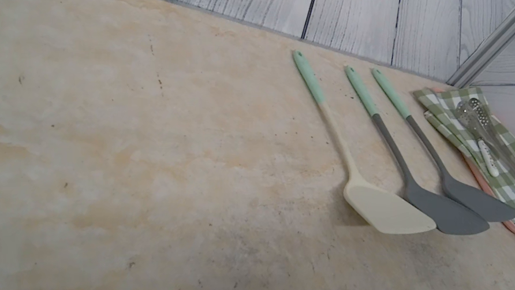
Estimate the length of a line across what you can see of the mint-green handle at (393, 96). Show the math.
Physical span ≈ 10.1 cm
Endpoints: (373, 68), (408, 116)
Span in the image = √((408 − 373)² + (116 − 68)²) = 59 px
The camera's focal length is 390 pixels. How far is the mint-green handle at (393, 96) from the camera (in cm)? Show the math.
Depth = focal length × physical span ÷ span in the image = 390 × 10.1 ÷ 59 = 66.8 cm
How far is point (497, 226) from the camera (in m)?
0.571
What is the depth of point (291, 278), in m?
0.337
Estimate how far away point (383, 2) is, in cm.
67.2
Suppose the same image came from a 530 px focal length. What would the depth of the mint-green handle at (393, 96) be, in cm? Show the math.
Depth = focal length × physical span ÷ span in the image = 530 × 10.1 ÷ 59 = 90.7 cm
